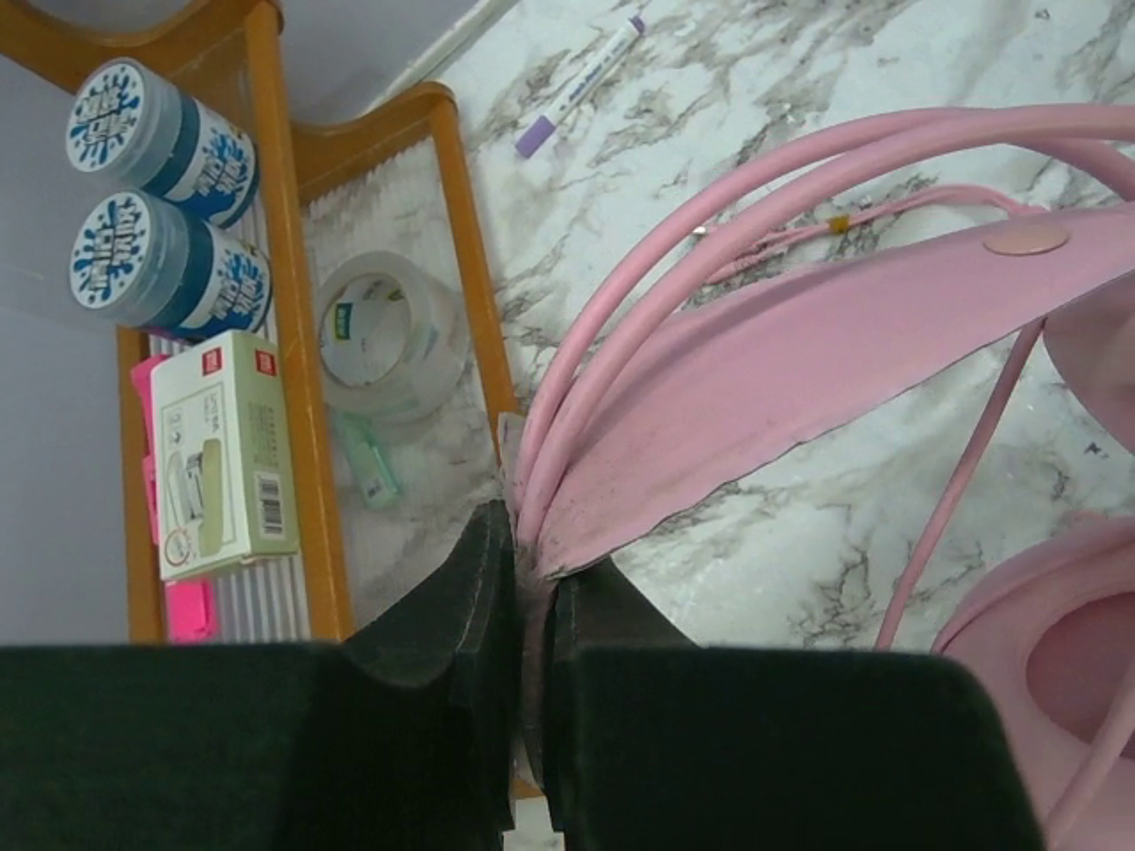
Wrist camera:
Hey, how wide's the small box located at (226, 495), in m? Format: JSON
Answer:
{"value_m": 0.063}
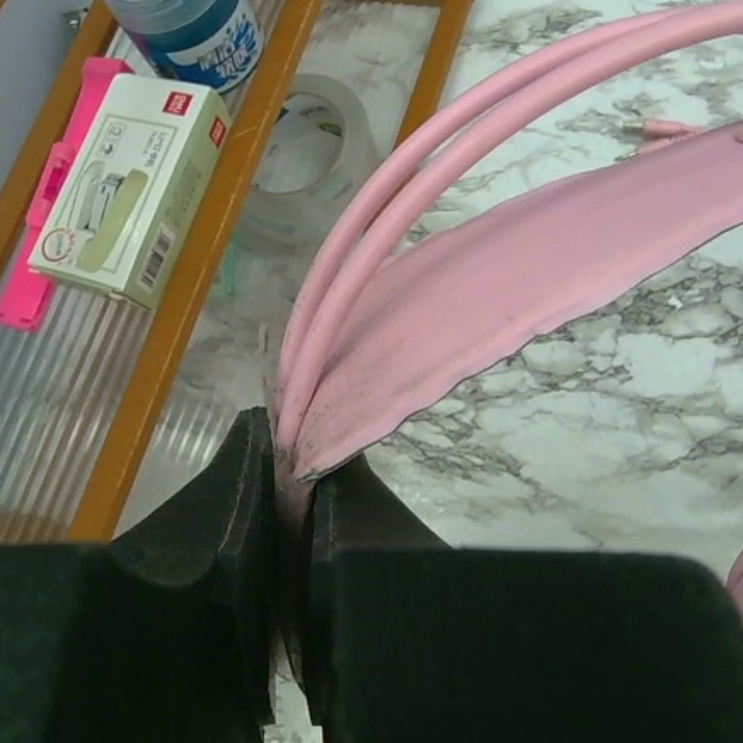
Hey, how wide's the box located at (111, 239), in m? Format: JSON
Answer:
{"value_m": 0.061}
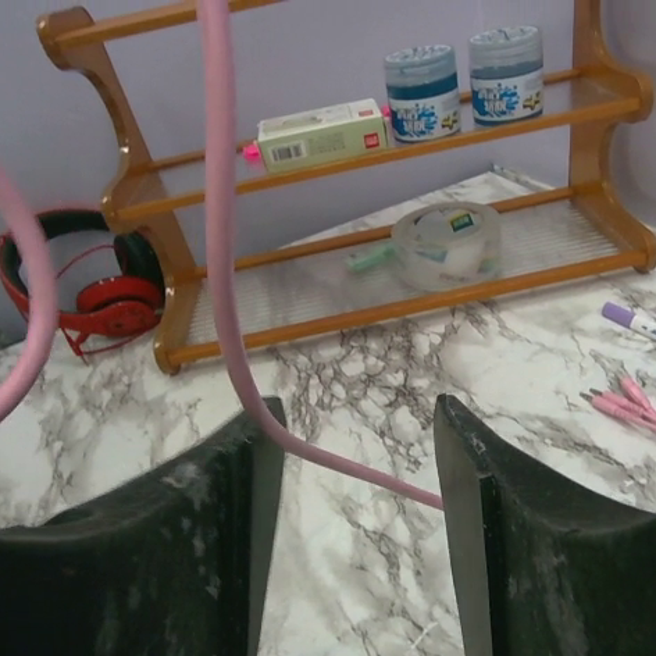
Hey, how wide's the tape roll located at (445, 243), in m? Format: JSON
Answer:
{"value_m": 0.105}
